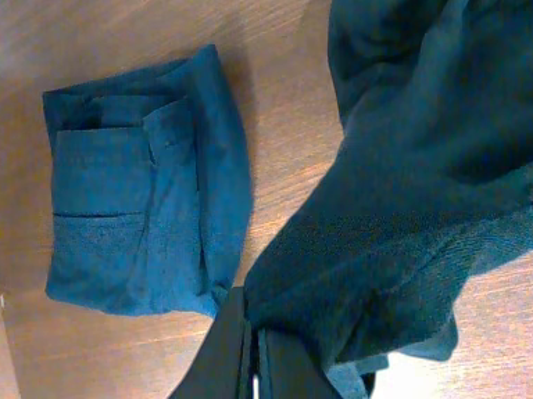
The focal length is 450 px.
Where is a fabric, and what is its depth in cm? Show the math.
Pixel: (153, 202)
Edges: (146, 68), (150, 313)
Size in the image = sqrt((150 - 146)^2 + (313 - 68)^2) = 245 px
Physical size ≈ 26.3 cm
Depth = focal length * physical size / size in the image = 450 * 26.3 / 245 = 48.3 cm
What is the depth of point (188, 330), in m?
0.499
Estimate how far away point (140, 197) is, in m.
0.481
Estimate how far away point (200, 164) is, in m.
0.441
